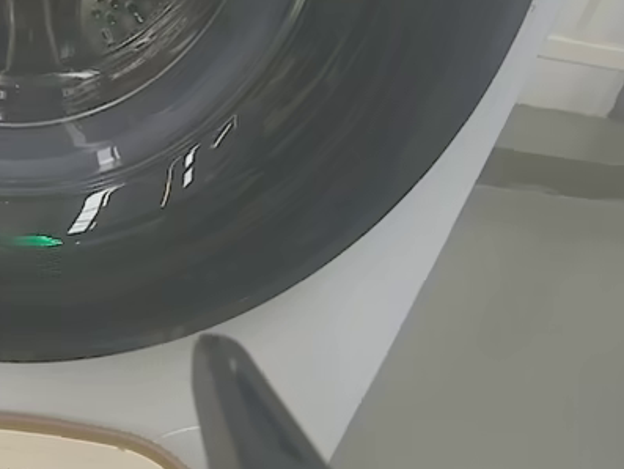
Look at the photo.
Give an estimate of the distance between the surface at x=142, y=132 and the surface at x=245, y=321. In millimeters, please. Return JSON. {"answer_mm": 151}
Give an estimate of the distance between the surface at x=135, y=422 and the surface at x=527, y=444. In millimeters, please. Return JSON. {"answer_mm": 461}
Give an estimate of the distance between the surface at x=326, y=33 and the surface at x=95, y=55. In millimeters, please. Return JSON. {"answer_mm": 127}
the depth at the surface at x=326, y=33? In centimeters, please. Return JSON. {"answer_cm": 40.4}
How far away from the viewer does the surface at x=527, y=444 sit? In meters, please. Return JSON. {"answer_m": 0.875}
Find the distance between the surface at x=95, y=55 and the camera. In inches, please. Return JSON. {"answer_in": 16.9}
